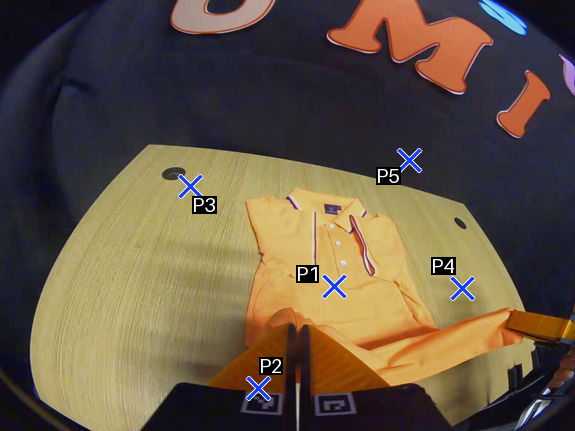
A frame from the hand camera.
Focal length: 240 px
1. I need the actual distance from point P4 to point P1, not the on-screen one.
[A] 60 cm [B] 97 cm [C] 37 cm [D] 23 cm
[C]
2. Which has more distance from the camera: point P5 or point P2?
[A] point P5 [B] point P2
[A]
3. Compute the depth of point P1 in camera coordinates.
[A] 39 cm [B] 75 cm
[A]
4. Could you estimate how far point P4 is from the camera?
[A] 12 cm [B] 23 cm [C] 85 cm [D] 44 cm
[D]
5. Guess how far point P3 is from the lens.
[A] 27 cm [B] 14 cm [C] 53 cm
[C]
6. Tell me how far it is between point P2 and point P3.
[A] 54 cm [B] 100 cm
[A]
